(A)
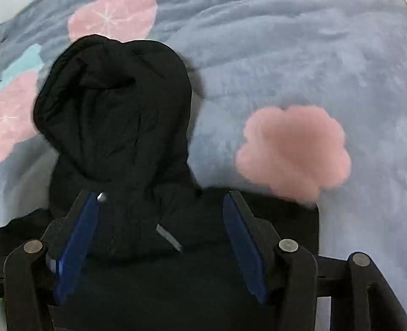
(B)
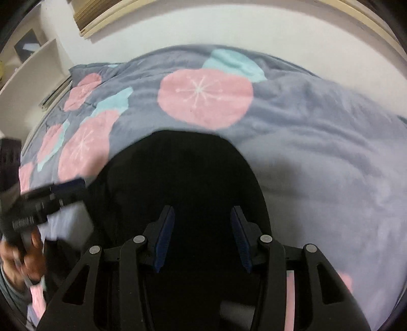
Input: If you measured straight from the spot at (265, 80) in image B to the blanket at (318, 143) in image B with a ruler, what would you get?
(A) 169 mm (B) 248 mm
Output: A
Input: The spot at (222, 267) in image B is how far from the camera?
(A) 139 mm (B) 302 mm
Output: A
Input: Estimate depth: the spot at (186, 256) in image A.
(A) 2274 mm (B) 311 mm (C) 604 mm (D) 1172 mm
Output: B
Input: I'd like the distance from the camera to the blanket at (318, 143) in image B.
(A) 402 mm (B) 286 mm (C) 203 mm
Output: C
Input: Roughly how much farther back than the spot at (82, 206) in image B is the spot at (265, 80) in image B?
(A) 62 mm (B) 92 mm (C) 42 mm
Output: C
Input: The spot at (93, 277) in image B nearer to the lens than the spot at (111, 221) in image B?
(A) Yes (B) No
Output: A
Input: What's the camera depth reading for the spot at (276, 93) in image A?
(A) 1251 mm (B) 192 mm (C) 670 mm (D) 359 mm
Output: D
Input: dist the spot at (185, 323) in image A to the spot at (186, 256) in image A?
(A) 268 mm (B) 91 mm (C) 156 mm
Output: B
